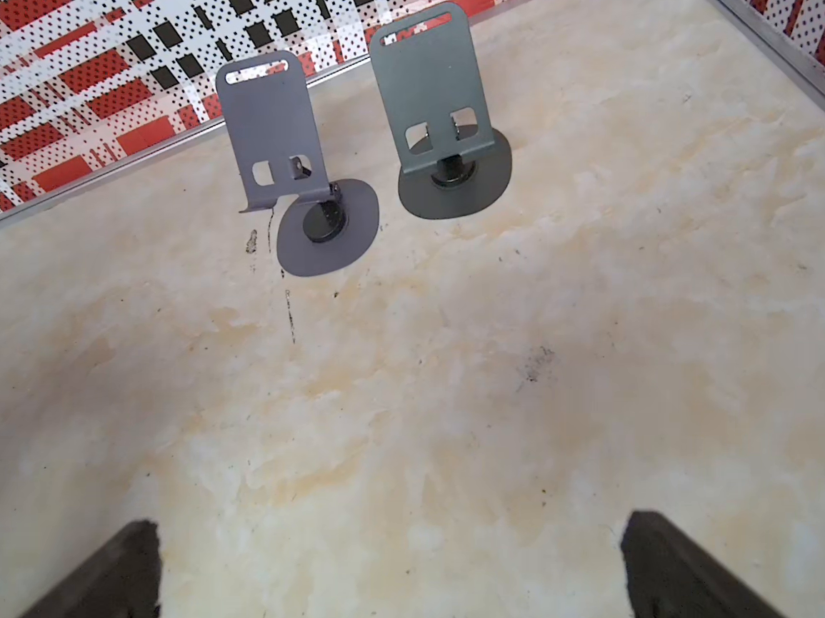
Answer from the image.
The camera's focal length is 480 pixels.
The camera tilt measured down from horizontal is 57°.
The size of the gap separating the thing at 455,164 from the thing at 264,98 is 0.018 m.
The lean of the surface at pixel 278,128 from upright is 33°.
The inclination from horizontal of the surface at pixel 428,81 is 59°.
